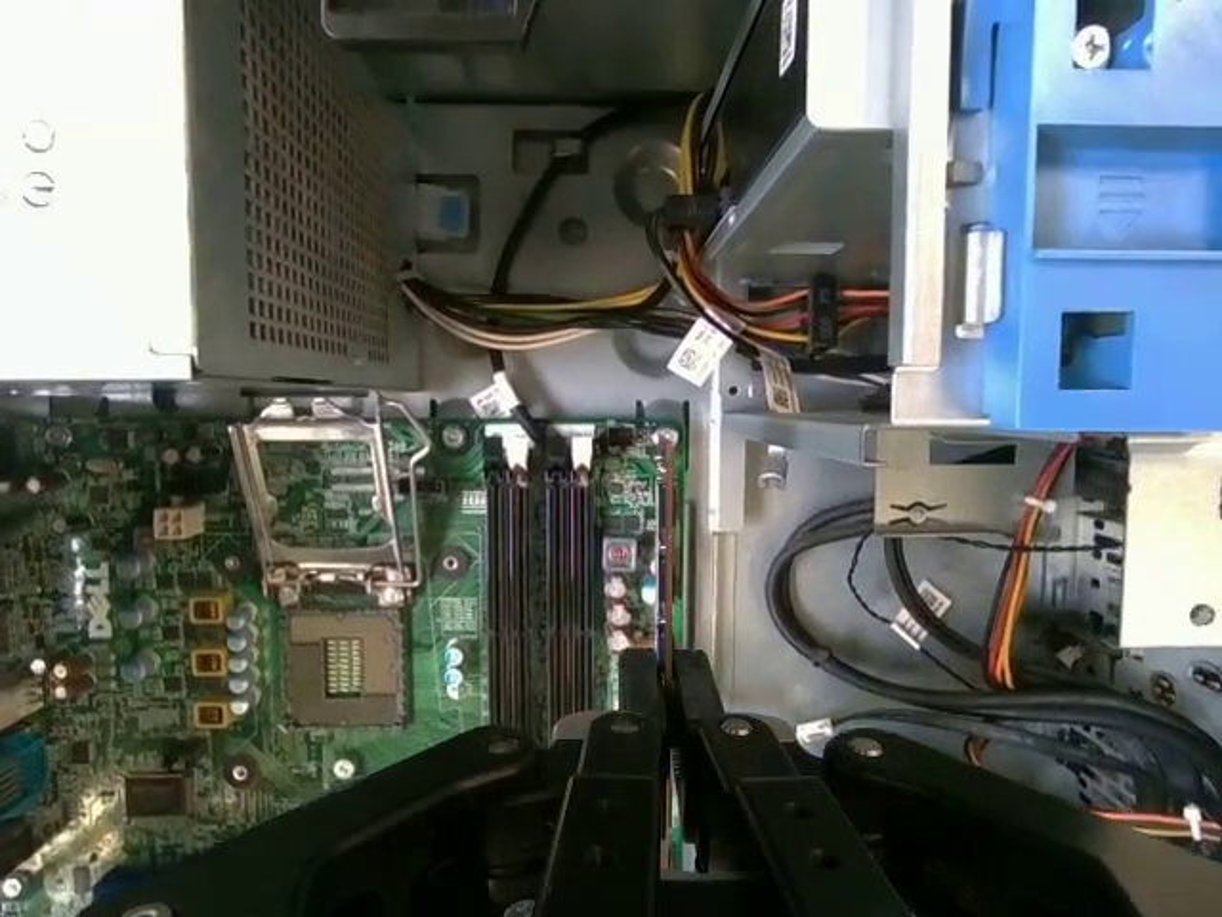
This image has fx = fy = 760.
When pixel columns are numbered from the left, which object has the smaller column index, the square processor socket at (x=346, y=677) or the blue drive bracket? the square processor socket
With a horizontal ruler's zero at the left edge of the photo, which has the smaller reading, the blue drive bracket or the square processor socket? the square processor socket
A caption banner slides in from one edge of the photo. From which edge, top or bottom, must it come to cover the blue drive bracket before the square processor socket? top
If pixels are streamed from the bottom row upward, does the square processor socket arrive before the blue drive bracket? yes
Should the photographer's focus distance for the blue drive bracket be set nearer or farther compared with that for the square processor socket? nearer
